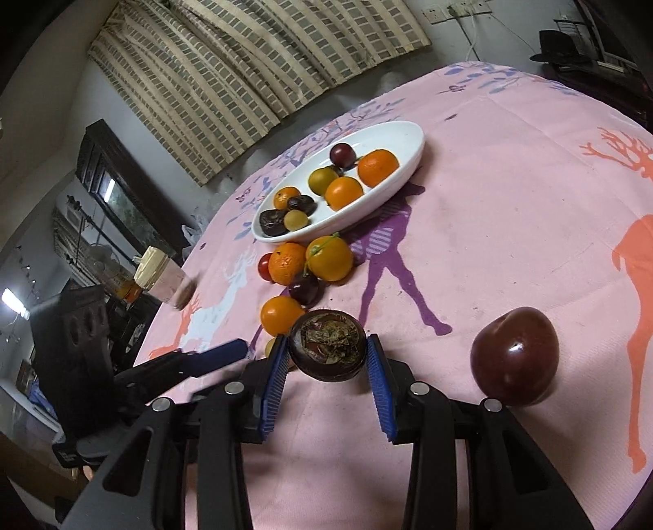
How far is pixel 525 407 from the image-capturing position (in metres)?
0.074

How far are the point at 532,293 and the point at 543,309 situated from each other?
0.040 feet

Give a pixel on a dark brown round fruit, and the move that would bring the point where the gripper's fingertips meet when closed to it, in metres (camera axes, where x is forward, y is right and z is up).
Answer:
[327,344], offset (-0.021, -0.001, 0.007)

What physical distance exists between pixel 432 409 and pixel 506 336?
0.128 feet

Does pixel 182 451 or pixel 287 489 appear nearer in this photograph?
pixel 182 451

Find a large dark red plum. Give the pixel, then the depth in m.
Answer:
(514, 356), 0.068 m

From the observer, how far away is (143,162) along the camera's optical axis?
1253mm

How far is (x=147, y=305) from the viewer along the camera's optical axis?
2561 mm

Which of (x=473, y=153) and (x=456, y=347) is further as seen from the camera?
(x=473, y=153)

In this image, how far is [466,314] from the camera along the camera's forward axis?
4.85 inches

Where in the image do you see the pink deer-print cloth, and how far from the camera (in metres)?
(509, 204), 0.144 metres

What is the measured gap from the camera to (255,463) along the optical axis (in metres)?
0.132

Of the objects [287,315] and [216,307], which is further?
[216,307]

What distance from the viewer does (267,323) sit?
0.184m

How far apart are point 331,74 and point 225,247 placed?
0.875 metres

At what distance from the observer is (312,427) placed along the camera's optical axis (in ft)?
0.435

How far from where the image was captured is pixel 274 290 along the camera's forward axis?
0.261 m

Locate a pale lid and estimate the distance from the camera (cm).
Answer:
[157,272], 37.7 cm

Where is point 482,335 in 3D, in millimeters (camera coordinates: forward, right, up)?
(88, 64, -24)

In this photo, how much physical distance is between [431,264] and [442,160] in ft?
0.466

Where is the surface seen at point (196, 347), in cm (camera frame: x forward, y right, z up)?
(28.9, -17.2, -9.2)
